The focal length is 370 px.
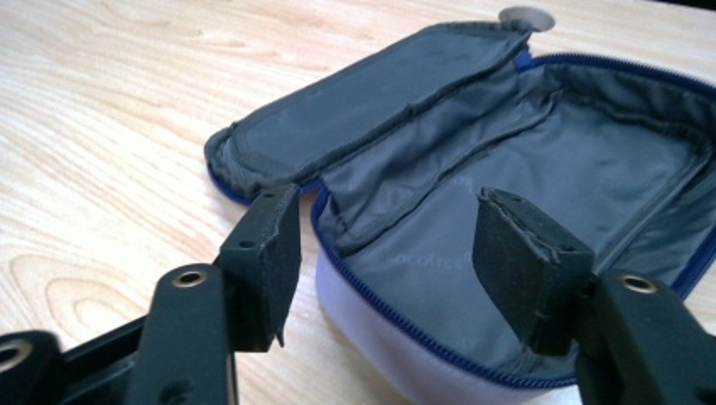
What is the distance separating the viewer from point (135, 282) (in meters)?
0.18

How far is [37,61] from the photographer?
30.9cm

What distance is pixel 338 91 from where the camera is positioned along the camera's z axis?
0.782 ft

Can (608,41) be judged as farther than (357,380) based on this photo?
Yes

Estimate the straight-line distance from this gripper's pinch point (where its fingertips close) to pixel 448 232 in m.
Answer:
0.10

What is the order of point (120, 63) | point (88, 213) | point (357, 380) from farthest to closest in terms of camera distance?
point (120, 63)
point (88, 213)
point (357, 380)

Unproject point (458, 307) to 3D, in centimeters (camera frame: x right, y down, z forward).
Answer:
(4.7, 4.9, 17.1)

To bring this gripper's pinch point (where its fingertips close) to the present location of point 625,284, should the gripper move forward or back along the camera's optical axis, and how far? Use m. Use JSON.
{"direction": "back", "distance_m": 0.049}

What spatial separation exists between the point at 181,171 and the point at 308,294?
0.392ft

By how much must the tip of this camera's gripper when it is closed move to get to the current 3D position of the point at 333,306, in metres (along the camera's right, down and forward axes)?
(-0.019, 0.040, 0.052)

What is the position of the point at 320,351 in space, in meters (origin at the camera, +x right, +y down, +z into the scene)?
(-0.016, 0.066, 0.162)

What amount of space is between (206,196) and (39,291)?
91 mm

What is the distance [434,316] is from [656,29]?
0.34 meters

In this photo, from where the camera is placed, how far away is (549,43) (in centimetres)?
30.8

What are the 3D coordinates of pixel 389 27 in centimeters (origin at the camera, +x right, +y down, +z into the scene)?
(2.9, -15.7, 33.0)

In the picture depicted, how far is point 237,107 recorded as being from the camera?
0.879 ft

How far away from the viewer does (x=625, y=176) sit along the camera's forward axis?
215 mm

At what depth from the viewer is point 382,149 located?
213 millimetres

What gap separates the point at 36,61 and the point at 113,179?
181 millimetres

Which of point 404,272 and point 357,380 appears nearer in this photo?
point 357,380

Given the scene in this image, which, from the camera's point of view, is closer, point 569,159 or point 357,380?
point 357,380

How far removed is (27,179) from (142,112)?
0.08 metres

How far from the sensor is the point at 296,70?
29.5 cm

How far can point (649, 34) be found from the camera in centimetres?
31.3

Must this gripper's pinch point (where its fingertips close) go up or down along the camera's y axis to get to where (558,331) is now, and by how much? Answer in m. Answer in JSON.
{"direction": "down", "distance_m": 0.019}

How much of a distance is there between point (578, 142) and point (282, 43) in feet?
0.80

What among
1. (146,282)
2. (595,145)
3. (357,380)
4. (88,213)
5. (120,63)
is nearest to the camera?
(357,380)
